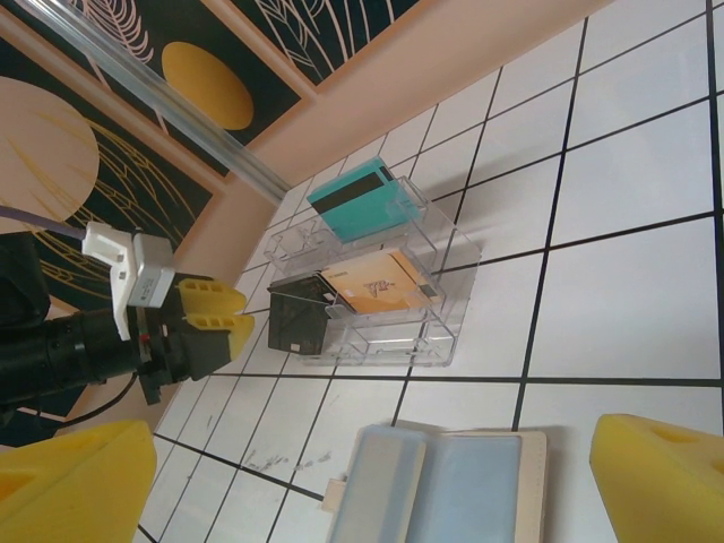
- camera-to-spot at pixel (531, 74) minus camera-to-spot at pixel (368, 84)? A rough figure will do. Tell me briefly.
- About -181 millimeters.
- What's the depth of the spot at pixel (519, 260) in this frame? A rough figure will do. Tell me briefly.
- About 330 millimeters from the camera.
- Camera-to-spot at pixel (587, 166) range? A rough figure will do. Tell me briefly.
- Somewhere near 334 millimeters.
